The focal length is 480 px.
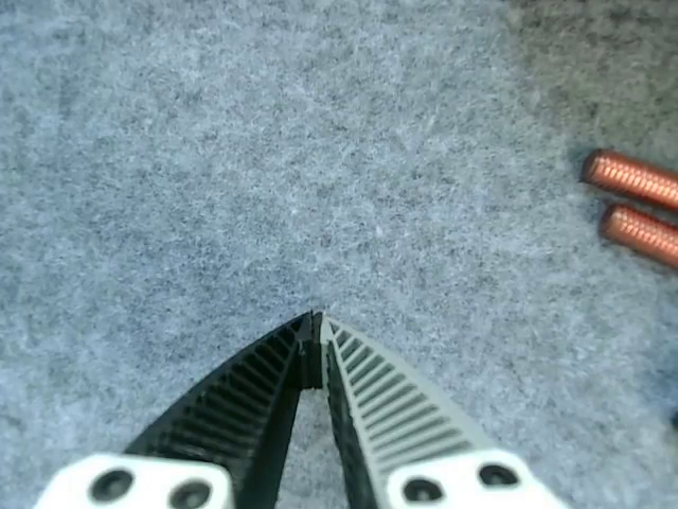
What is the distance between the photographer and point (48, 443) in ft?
0.439

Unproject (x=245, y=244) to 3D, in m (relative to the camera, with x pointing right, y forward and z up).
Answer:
(-0.025, 0.130, 0.003)

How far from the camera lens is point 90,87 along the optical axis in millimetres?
130

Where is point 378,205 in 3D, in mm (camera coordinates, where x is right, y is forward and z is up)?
(11, 128, 13)

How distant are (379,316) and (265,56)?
76 mm

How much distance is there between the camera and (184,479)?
0.232ft

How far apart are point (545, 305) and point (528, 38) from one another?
70 millimetres

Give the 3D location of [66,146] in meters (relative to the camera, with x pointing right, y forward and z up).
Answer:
(-0.075, 0.131, 0.029)

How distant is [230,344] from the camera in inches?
5.16

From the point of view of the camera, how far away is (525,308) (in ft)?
0.417

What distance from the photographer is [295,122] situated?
12.8cm

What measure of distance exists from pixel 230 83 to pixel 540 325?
0.105 m

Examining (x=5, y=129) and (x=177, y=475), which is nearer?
(x=177, y=475)

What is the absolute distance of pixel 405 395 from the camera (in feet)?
0.307

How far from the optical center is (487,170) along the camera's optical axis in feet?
0.415

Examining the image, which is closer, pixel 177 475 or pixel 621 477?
pixel 177 475

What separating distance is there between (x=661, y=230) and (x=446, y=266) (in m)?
0.053

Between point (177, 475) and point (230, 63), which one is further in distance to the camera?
point (230, 63)

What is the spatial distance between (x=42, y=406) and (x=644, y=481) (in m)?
0.165

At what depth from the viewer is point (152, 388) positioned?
132 mm

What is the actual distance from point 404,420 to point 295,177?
0.070 metres
